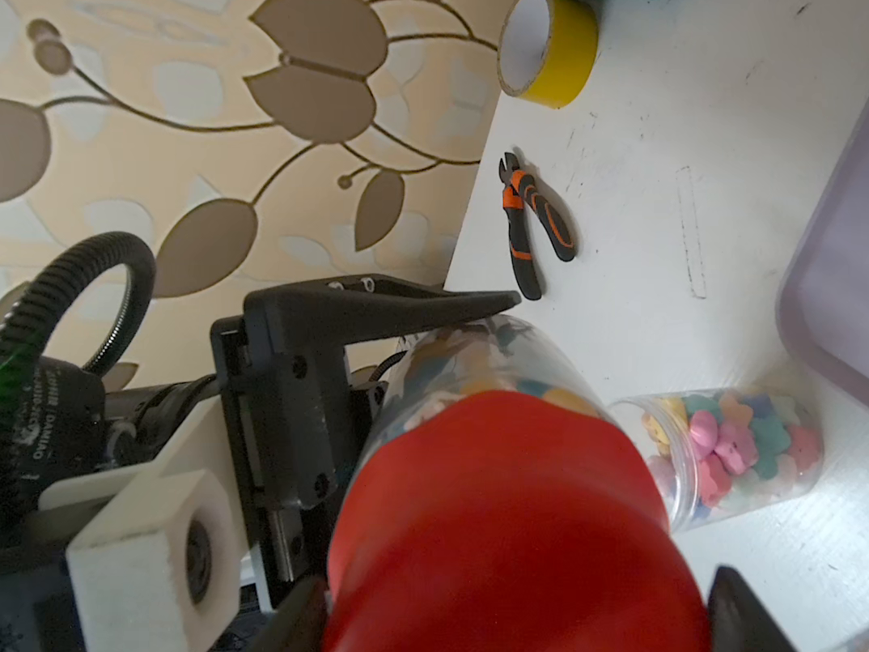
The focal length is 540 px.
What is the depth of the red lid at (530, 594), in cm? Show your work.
Physical size ~ 5.7 cm
Opposite edges: (333, 594), (699, 594)
Apparent size = 699 - 333 = 366 px
Distance = focal length * physical size / apparent size = 540 * 5.7 / 366 = 8.4 cm
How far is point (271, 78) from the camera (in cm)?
56.4
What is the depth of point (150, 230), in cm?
58.9
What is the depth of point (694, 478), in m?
0.252
